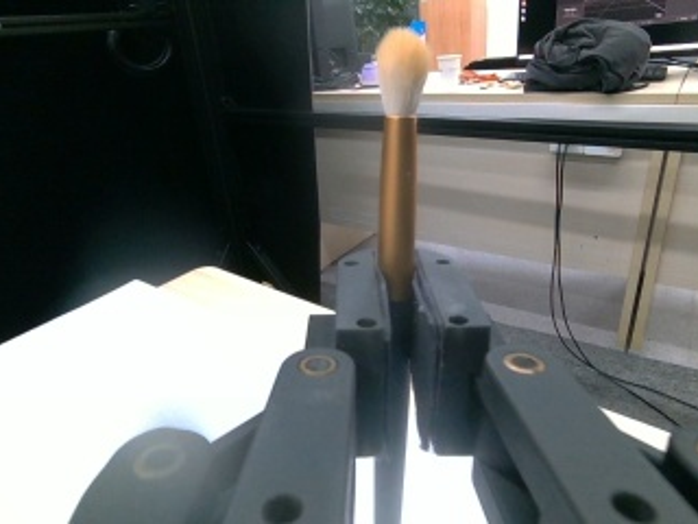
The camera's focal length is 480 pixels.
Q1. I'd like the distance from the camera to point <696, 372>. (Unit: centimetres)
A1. Approximately 134.3 cm.

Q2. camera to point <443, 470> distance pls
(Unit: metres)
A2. Roughly 0.316 m.

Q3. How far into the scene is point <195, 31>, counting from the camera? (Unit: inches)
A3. Maybe 51.8 in.

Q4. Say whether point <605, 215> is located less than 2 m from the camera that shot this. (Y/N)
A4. Y.

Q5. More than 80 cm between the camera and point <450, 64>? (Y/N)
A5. Y.

